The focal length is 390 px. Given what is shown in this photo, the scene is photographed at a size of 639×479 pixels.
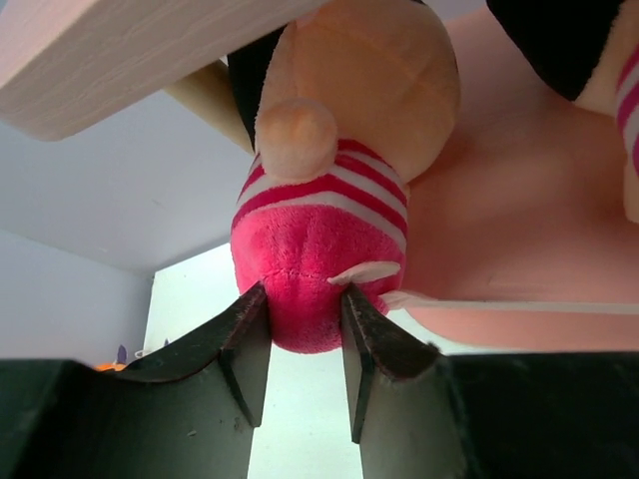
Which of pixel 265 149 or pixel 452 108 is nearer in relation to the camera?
pixel 265 149

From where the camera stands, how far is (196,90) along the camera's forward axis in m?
0.192

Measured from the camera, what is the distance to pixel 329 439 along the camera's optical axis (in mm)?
391

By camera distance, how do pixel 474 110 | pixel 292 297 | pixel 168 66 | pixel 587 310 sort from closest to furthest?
pixel 168 66 → pixel 292 297 → pixel 587 310 → pixel 474 110

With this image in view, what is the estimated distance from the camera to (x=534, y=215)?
0.165 meters

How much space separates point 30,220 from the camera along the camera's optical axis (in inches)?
20.96

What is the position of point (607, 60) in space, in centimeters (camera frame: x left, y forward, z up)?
(-8.1, 11.0, 5.3)

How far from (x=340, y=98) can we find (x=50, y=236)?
598mm

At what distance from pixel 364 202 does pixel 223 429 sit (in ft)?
0.267

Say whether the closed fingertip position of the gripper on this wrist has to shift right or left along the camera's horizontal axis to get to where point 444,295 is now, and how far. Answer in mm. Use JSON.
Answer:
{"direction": "right", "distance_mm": 61}

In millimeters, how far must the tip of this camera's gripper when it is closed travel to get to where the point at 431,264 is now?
68

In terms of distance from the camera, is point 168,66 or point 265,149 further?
point 265,149

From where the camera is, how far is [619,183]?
150 mm

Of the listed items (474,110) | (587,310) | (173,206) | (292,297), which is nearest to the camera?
(292,297)

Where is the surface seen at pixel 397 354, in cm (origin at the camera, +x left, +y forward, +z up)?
(-1.5, 7.7, -2.2)

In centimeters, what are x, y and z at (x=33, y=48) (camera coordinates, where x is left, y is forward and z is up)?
(4.8, 6.4, 3.3)

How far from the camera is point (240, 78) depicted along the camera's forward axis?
0.187 m

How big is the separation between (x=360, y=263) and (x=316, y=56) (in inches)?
2.84

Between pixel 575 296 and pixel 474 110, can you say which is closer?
pixel 575 296

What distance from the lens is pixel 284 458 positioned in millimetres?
413

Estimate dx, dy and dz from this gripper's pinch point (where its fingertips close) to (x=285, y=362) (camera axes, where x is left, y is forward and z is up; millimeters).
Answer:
(38, 308, -122)

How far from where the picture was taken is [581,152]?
162 mm

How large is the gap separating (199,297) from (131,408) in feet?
1.900

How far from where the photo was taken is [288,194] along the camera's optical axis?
0.416 ft

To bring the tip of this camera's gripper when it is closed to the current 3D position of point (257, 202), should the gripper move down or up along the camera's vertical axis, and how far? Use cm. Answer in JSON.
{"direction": "up", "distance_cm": 3.1}

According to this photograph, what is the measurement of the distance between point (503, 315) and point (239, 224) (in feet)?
0.843

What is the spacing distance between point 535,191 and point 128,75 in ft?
0.532
